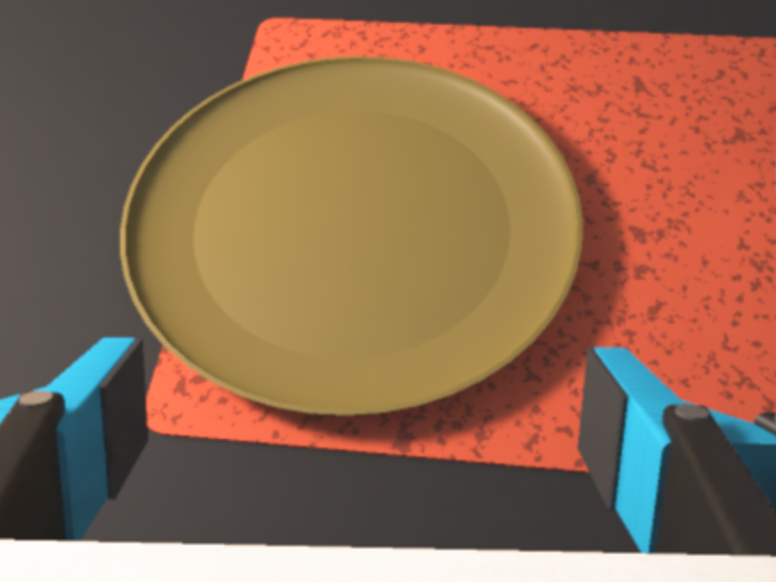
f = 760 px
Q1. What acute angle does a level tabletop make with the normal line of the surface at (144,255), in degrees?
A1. 66°

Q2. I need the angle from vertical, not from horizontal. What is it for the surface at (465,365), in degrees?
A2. 69°

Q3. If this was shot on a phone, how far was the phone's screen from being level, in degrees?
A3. 34°

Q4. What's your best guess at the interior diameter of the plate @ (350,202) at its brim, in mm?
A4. 157 mm

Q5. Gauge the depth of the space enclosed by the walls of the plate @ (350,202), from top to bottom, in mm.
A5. 9 mm

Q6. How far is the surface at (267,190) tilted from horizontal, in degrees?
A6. 0°

